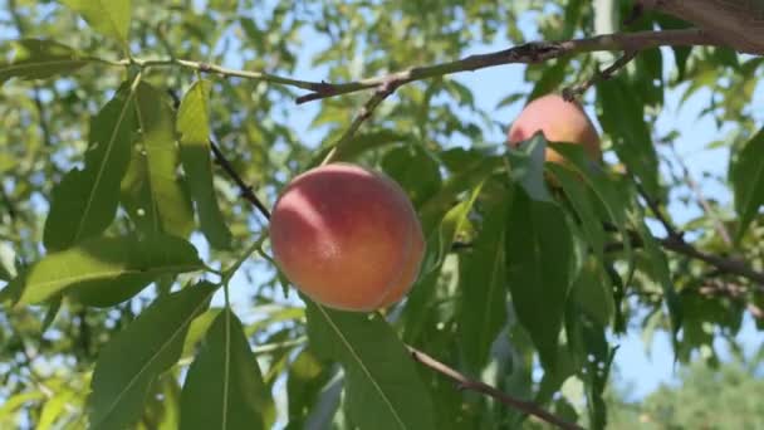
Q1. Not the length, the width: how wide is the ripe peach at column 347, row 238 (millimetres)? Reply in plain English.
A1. A gripper closing on the ripe peach at column 347, row 238 needs an opening of about 71mm.

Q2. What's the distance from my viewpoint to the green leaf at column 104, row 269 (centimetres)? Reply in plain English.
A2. In camera coordinates, the green leaf at column 104, row 269 has a depth of 74.8cm.

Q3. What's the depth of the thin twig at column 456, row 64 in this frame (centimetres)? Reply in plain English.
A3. The thin twig at column 456, row 64 appears at a camera distance of 69.9cm.

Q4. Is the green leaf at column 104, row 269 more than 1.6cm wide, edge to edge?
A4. yes

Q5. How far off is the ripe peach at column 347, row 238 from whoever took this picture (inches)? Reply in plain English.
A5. From where the picture was taken, the ripe peach at column 347, row 238 is about 28.6in away.

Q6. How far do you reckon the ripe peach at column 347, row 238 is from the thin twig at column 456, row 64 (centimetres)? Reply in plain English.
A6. Taking depth into account, the ripe peach at column 347, row 238 and the thin twig at column 456, row 64 are 9.3cm apart.

